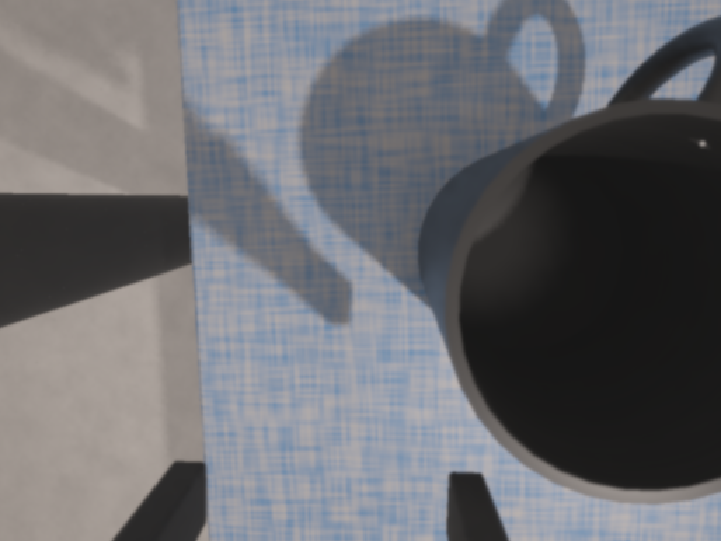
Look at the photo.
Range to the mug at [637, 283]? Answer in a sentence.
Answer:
I'd say 0.183 m.
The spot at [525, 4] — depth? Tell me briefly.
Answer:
Roughly 0.188 m.
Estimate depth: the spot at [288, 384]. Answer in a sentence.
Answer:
The camera is 0.218 m from the spot at [288, 384].
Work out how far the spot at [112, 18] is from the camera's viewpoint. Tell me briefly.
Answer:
About 0.872 m.
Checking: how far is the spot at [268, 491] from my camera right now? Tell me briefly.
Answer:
Depth: 0.226 m.
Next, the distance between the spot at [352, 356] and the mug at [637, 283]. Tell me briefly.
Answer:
0.118 m or so.
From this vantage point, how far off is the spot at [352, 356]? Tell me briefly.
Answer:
Roughly 0.214 m from the viewpoint.
